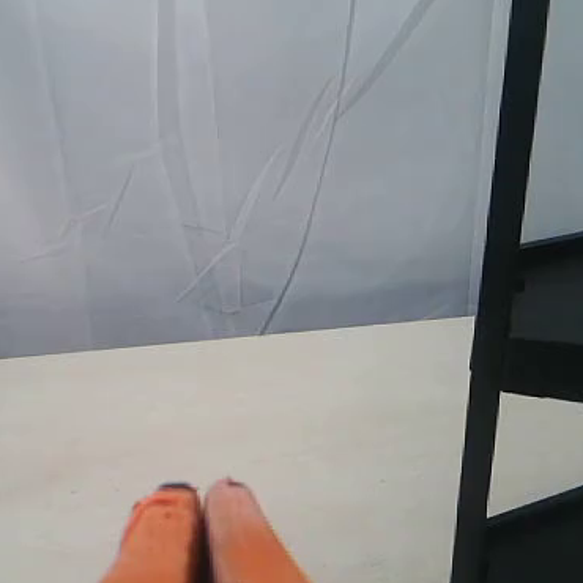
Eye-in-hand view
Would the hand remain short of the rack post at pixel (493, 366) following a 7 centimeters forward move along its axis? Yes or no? yes
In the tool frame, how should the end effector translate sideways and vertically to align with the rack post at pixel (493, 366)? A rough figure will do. The gripper should go 10 centimeters to the right and 3 centimeters down.
